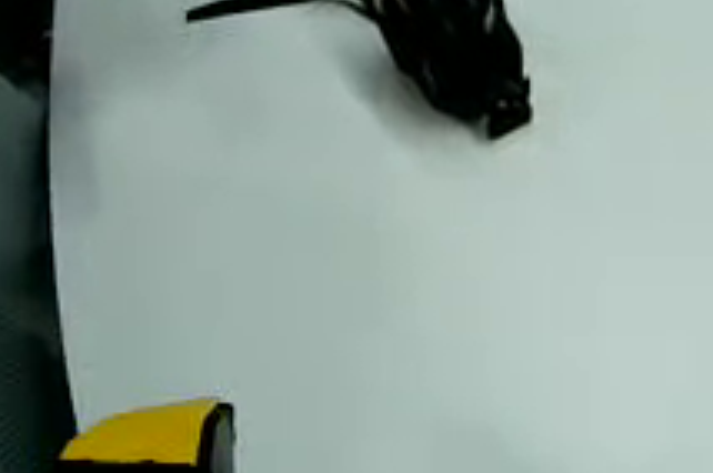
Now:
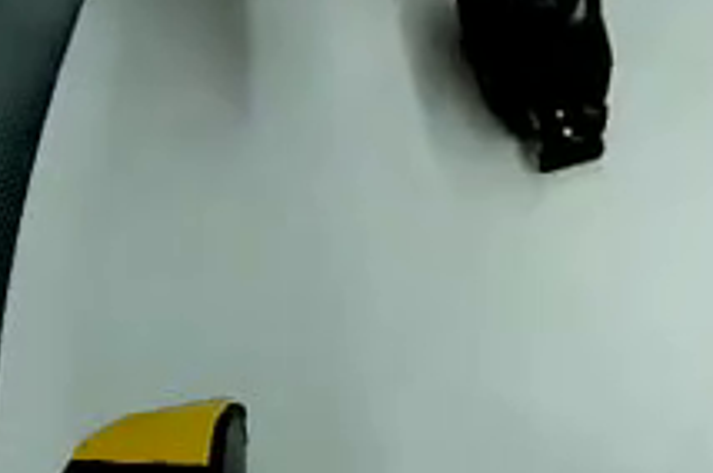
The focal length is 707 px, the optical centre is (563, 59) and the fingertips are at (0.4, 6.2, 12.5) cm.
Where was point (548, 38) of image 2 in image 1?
[469, 47]
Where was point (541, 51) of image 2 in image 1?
[471, 48]
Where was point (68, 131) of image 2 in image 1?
[77, 223]
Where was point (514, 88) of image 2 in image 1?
[455, 83]
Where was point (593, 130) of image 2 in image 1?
[522, 99]
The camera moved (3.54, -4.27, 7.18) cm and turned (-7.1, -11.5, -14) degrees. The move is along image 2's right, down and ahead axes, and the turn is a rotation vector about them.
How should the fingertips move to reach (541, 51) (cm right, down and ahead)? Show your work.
Match in image 1: (471, 48)
Lens distortion: small
With the camera's turn undone = (471, 48) rotated by (7.1, 11.5, 14) degrees = (628, -44)
Parallax in y = -44 - 51 = -95 px
Pixels from centre = -44 - 59 = -103 px
Depth = (focal length * move down - pixels from centre * move ahead) / parallax = (707 * (-4.27) - (-103) * 7.18) / (-95) = (-3018.89 - (-739.54)) / (-95) = -2279.35 / (-95) = 24.0 cm
Right of the camera = (x - centre x) * depth / focal length = (541 - 563) * 24.0 / 707 = -0.7 cm
Down from the camera = (y - centre y) * depth / focal length = (51 - 59) * 24.0 / 707 = -0.3 cm
Offset = (right, down, depth) - fingertips = (-0.7, -0.3, 24.0) - (0.4, 6.2, 12.5) = (-1.1, -6.5, 11.5) cm
Between the fingers? no
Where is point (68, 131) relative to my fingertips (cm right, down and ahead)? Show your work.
Match in image 1: (77, 223)
Lens distortion: significant, but it mostly cancels in the depth
With the camera's turn undone = (77, 223) rotated by (7.1, 11.5, 14) degrees = (254, 30)
Parallax in x = 254 - 68 = 186 px
Pixels from centre = 254 - 563 = -309 px
Depth = (focal length * move right - pixels from centre * move ahead) / parallax = (707 * 3.54 - (-309) * 7.18) / 186 = (2502.78 - (-2218.62)) / 186 = 4721.4 / 186 = 25.4 cm
Right of the camera: about -21.7 cm
Down from the camera: about 3.2 cm
Offset = (right, down, depth) - fingertips = (-21.7, 3.2, 25.4) - (0.4, 6.2, 12.5) = (-22.1, -3.0, 12.9) cm
Between the fingers? no
